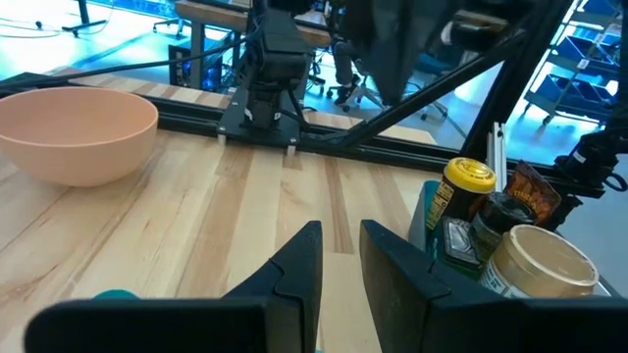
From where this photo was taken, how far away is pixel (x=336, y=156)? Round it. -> 52 cm
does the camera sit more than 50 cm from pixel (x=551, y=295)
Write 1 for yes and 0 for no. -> 0
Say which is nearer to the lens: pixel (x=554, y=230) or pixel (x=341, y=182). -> pixel (x=341, y=182)
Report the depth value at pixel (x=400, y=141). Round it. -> 58 cm
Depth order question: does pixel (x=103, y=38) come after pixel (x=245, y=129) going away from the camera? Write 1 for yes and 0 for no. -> 1
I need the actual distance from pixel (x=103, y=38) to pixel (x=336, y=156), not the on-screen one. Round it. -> 407 cm
